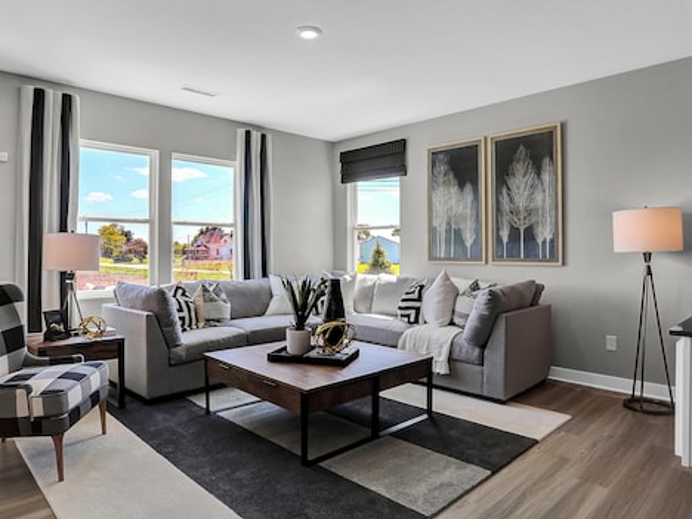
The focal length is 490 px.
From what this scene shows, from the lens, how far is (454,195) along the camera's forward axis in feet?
16.9

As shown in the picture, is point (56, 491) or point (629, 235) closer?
point (56, 491)

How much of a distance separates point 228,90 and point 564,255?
3.37 metres

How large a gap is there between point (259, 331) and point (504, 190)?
2.68 m

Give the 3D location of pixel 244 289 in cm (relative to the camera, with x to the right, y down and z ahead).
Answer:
(-106, 30, 501)

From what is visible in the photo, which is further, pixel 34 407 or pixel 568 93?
pixel 568 93

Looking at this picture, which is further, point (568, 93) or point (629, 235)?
point (568, 93)

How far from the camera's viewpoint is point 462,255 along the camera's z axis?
509cm

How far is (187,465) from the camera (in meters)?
2.60

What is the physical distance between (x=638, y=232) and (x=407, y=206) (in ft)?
8.42

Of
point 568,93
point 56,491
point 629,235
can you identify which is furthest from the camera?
point 568,93

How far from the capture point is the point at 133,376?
145 inches

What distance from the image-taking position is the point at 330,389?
2690 mm

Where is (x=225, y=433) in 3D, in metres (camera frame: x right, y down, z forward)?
(-0.75, 1.08, 3.02)

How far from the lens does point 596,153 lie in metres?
4.17

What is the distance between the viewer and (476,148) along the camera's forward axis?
4.94m

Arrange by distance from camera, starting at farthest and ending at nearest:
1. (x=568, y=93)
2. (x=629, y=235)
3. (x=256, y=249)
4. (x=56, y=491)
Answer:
1. (x=256, y=249)
2. (x=568, y=93)
3. (x=629, y=235)
4. (x=56, y=491)

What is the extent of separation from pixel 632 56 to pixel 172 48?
3390 millimetres

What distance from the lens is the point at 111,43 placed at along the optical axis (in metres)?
3.28

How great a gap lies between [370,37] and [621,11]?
5.00ft

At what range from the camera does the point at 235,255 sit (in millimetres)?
5532

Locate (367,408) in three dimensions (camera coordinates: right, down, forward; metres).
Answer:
(0.15, 1.07, 3.53)

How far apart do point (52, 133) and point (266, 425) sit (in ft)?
10.0
